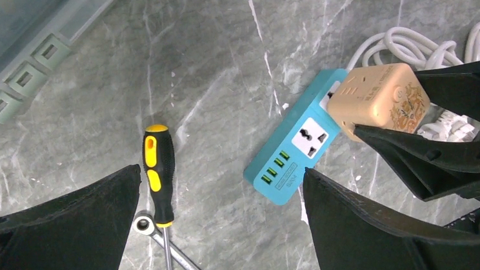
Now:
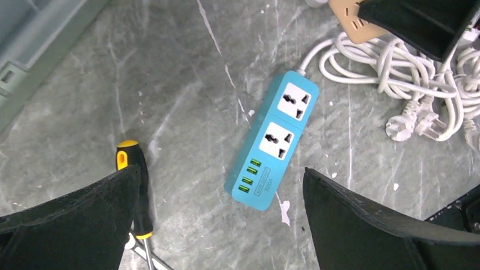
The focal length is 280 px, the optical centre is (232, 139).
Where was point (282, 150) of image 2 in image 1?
[313, 149]
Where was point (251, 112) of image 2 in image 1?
[286, 105]
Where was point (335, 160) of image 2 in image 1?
[362, 163]
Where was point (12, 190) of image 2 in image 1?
[31, 166]
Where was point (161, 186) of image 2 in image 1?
[185, 175]
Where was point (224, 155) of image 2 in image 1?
[253, 148]
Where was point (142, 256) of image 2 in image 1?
[159, 243]
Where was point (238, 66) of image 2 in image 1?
[278, 55]
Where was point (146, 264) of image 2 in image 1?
[162, 251]
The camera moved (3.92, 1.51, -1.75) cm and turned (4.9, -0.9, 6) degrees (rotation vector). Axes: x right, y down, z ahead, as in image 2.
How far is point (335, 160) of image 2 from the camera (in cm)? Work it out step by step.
Same point in image 1: (362, 163)
Lens distortion: small
Without the rotation = (362, 163) rotated by (-4.9, 0.9, -6) degrees = (372, 173)
Shift in x = 372 − 335 = 37 px
Pixels from centre = 372 − 232 = 140 px
Depth = (focal length × move right − pixels from centre × move ahead) / shift = (280 × 3.92 − 140 × (-1.75)) / 37 = (1097.6 − (-245)) / 37 = 1342.6 / 37 = 36.3 cm
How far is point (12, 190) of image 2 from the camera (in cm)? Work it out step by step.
Same point in image 1: (31, 166)
Lens distortion: small
Without the rotation = (31, 166) rotated by (-4.9, 0.9, -6) degrees = (40, 211)
Shift in x = 40 − 12 = 28 px
Pixels from centre = 40 − 232 = -192 px
Depth = (focal length × move right − pixels from centre × move ahead) / shift = (280 × 3.92 − (-192) × (-1.75)) / 28 = (1097.6 − 336) / 28 = 761.6 / 28 = 27.2 cm
